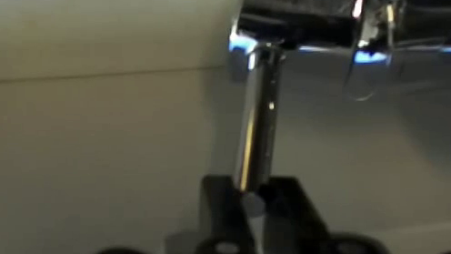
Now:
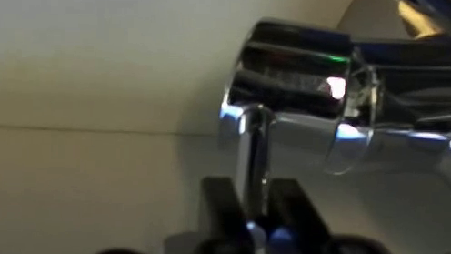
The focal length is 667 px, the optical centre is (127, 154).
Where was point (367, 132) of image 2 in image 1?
[386, 54]
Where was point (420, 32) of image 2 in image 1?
out of view
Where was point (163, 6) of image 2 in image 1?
out of view
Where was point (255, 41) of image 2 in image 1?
out of view
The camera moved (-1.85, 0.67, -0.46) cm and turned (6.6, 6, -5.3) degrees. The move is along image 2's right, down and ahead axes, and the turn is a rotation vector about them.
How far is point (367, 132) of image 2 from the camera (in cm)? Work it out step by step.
In image 1: (386, 54)
Lens distortion: small
Corrected for the turn = (386, 54) rotated by (-6.6, -6, 5.3) degrees = (311, 154)
Shift in x = 311 - 367 = -56 px
Pixels from centre = 311 - 127 = 184 px
Depth = (focal length * move right - pixels from centre * move ahead) / shift = (667 * (-1.85) - 184 * (-0.46)) / (-56) = (-1233.95 - (-84.64)) / (-56) = -1149.31 / (-56) = 20.5 cm
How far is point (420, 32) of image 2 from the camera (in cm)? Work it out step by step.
In image 1: out of view, so can't triangulate
Estimated depth ≈ 25.8 cm
